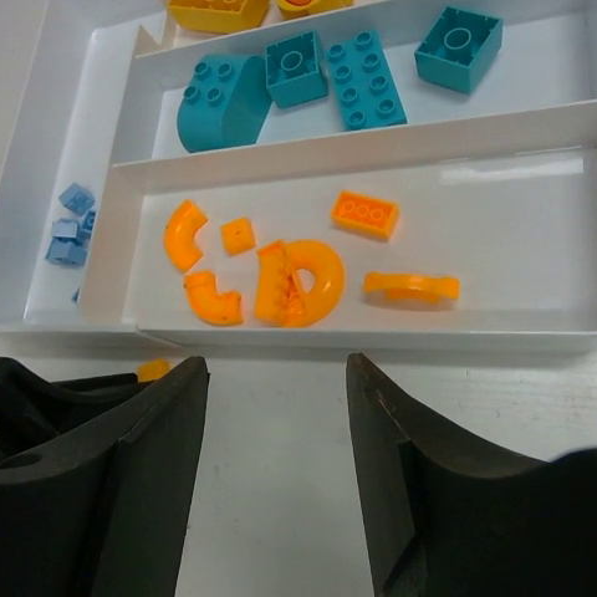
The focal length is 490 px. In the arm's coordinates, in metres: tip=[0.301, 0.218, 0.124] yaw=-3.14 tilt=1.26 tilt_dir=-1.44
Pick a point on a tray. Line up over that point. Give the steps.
Tray: at (505, 177)
Spot straight below the gripper: (360, 409)
Gap right in the picture ≈ 0.081 m
Gap up in the picture ≈ 0.106 m
Picture right, in the arm's axes = (cos(yaw), sin(yaw)) = (cos(-3.14), sin(-3.14)) = (-1.000, -0.002)
Picture up, in the arm's axes = (-sin(yaw), cos(yaw)) = (0.002, -1.000)
Move = gap right × picture right + gap up × picture up = 0.081 × (-1.000, -0.002) + 0.106 × (0.002, -1.000) = (-0.081, -0.106) m
Goal = tip + move = (0.301, 0.218) + (-0.081, -0.106) = (0.220, 0.112) m
Distance to move = √((-0.081)² + (-0.106)²) = 0.133 m
Lined up already (within 0.02 m)? 0.133 ≥ 0.02, so no
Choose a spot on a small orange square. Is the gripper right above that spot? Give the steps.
Small orange square: at (236, 233)
Spot straight below the gripper: (360, 409)
Gap right in the picture ≈ -0.060 m
Gap up in the picture ≈ 0.099 m
Picture right, in the arm's axes = (cos(yaw), sin(yaw)) = (cos(-3.14), sin(-3.14)) = (-1.000, -0.002)
Picture up, in the arm's axes = (-sin(yaw), cos(yaw)) = (0.002, -1.000)
Move = gap right × picture right + gap up × picture up = -0.060 × (-1.000, -0.002) + 0.099 × (0.002, -1.000) = (0.060, -0.099) m
Goal = tip + move = (0.301, 0.218) + (0.060, -0.099) = (0.361, 0.119) m
Distance to move = √(0.060² + (-0.099)²) = 0.116 m
Lined up (within 0.02 m)? 0.116 ≥ 0.02, so no
